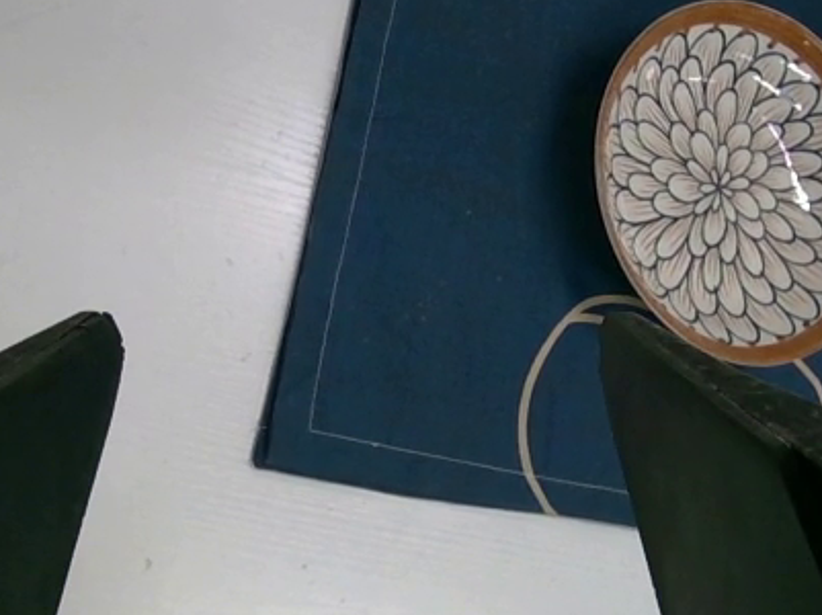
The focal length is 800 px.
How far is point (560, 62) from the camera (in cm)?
45.0
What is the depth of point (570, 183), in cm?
44.4
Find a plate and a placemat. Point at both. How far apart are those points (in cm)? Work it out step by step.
Plate: pixel (741, 167), depth ≈ 47.6 cm
Placemat: pixel (435, 374), depth ≈ 40.6 cm
Gap in the image plane ≈ 21.7 cm
Depth gap = 47.6 - 40.6 = 7.0 cm
Straight-line distance = √(gap in the image plane² + depth gap²) = √(21.7² + 7.0²) = 22.8 cm
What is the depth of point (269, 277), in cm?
38.5
